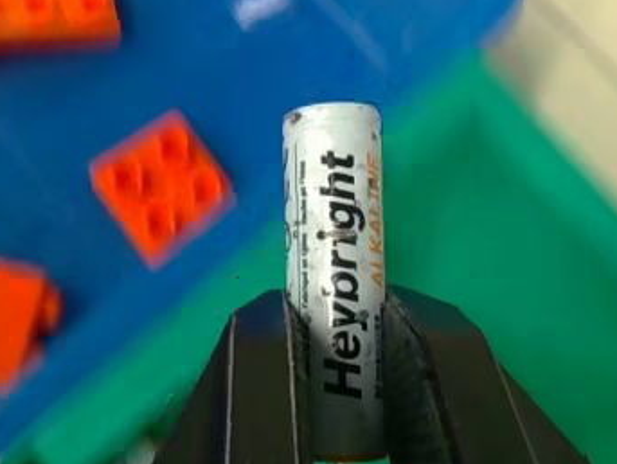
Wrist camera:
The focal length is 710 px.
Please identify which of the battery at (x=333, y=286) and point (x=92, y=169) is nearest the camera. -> battery at (x=333, y=286)
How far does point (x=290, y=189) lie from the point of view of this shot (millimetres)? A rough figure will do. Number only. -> 98
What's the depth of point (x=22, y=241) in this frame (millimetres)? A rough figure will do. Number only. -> 190
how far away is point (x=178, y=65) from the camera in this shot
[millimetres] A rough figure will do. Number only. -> 212
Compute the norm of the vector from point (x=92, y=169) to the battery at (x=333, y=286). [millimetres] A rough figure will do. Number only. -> 127
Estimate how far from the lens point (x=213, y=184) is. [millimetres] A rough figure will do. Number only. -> 198
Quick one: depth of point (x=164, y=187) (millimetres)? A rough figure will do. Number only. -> 195
